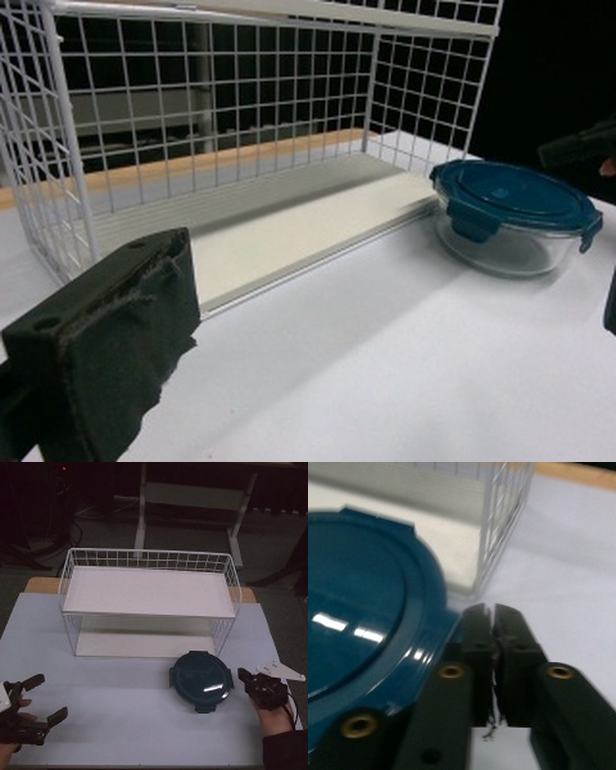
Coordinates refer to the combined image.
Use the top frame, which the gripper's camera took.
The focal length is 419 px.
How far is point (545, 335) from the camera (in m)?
0.318
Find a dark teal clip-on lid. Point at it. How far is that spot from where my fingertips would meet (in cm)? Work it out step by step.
Where the fingertips would meet: pixel (397, 259), depth ≈ 11.4 cm
Dark teal clip-on lid: pixel (511, 197), depth ≈ 37.6 cm
Forward = object depth - fingertip depth = 37.6 - 11.4 = 26.2 cm
Right of the fingertips ≈ 12.5 cm
Down from the fingertips ≈ -3.8 cm
Distance = sqrt(forward^2 + right^2 + down^2) = sqrt(26.2^2 + 12.5^2 + (-3.8)^2) = 29.3 cm
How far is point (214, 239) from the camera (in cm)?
34.9
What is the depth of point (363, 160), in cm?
56.8
